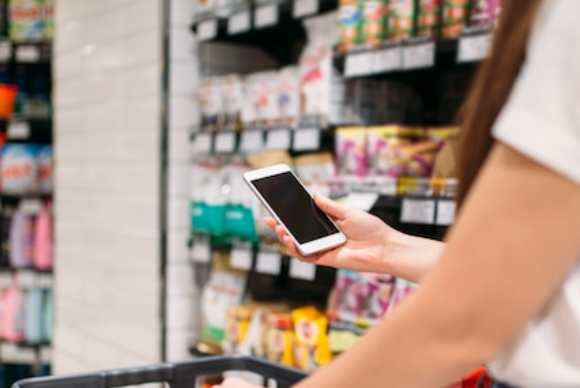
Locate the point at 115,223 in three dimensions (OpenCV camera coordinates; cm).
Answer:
(-68, 12, 299)

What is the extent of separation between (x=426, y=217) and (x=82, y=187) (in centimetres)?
181

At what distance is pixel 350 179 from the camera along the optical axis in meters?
2.09

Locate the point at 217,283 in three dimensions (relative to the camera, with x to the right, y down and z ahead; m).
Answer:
(-0.25, 0.31, 2.63)

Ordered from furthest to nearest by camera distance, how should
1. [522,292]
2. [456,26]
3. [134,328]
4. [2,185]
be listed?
[2,185]
[134,328]
[456,26]
[522,292]

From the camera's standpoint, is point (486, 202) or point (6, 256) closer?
point (486, 202)

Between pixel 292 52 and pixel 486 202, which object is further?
pixel 292 52

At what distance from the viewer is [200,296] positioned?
281 cm

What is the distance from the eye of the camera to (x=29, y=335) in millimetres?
3483

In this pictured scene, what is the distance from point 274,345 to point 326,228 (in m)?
1.22

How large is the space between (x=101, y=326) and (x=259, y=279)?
31.2 inches

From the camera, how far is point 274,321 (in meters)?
2.31

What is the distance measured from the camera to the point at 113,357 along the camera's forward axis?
3.01m

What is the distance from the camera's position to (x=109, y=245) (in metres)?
3.03

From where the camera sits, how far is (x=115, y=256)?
3.00 meters

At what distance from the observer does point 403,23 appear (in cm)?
199

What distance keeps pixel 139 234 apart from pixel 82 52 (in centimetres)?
85

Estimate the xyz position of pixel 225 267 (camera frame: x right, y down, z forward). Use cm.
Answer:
(-23, 26, 267)

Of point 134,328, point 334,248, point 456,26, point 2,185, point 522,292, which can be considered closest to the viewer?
point 522,292

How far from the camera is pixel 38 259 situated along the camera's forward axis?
11.5ft

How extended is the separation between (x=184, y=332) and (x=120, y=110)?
34.6 inches

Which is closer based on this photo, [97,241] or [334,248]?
[334,248]

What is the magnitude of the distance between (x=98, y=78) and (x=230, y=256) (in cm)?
100
